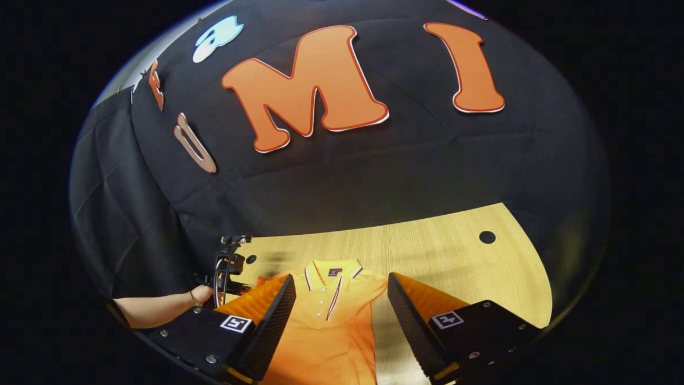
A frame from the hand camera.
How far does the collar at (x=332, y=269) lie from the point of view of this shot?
50.5 cm
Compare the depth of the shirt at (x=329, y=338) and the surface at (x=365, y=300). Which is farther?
the surface at (x=365, y=300)
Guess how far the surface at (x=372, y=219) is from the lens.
59.9 cm
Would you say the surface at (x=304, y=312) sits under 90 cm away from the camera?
yes
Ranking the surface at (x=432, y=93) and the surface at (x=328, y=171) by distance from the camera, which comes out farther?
the surface at (x=328, y=171)
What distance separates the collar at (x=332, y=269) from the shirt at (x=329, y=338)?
24.2 cm
